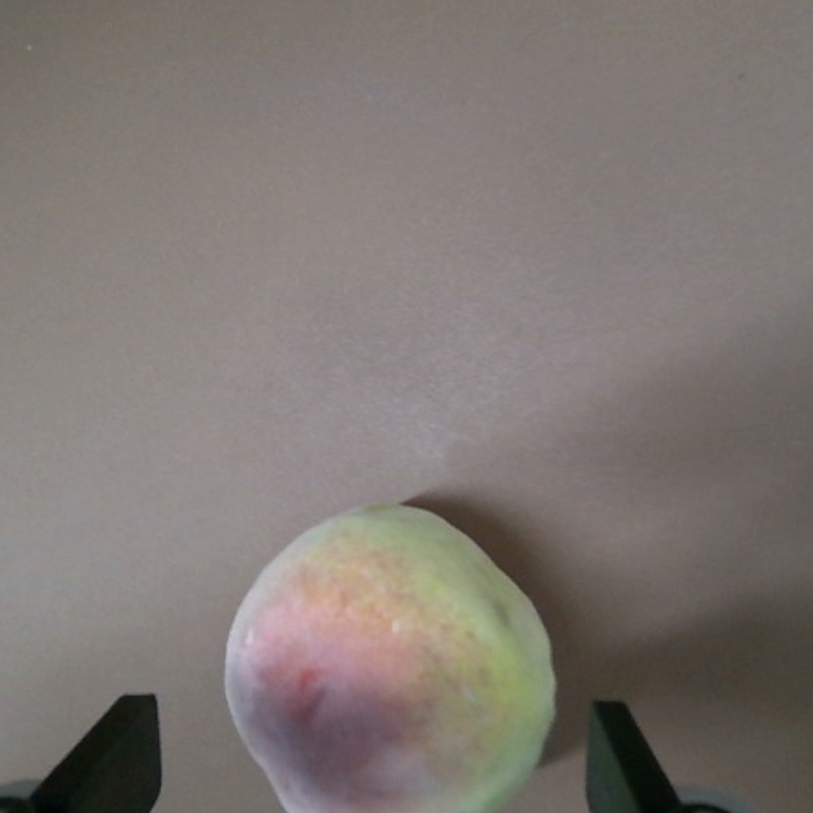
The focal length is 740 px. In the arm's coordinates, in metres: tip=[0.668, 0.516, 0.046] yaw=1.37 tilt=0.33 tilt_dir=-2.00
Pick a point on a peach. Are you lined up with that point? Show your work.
Peach: at (391, 669)
Where the gripper would land: (379, 717)
Error right in the image ≈ 0.010 m
Error up in the image ≈ 0.016 m
Image right, in the arm's axes = (cos(yaw), sin(yaw)) = (cos(1.37), sin(1.37)) = (0.199, 0.980)
Image up, in the arm's axes = (-sin(yaw), cos(yaw)) = (-0.980, 0.199)
Move = error right × image right + error up × image up = 0.010 × (0.199, 0.980) + 0.016 × (-0.980, 0.199) = (-0.014, 0.013) m
Target = tip + move = (0.668, 0.516) + (-0.014, 0.013) = (0.654, 0.529) m
Length of the move = √((-0.014)² + 0.013²) = 0.019 m
Lined up (within 0.02 m)? 0.019 < 0.02, so yes
